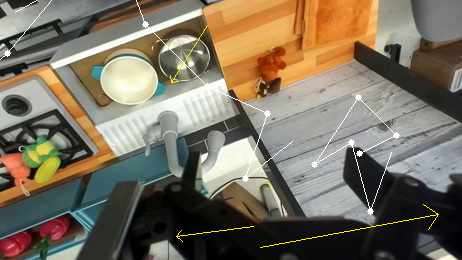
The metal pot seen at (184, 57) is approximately 124 millimeters in width.
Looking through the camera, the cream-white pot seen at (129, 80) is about 659 millimeters away.
